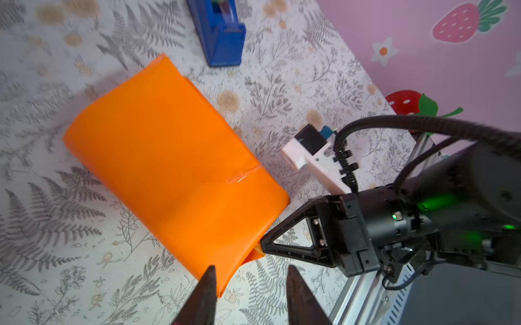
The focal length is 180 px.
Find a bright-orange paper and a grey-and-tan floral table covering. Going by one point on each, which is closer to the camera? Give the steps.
Bright-orange paper: pixel (151, 138), depth ≈ 18.8 cm
Grey-and-tan floral table covering: pixel (87, 269), depth ≈ 20.9 cm
Compare the depths: 18.8 < 20.9
Closer to the camera: bright-orange paper
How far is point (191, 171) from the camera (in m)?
0.195
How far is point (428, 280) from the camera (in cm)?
40.3
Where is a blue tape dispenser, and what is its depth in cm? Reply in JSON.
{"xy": [221, 32], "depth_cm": 26.4}
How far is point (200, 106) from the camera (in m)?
0.209
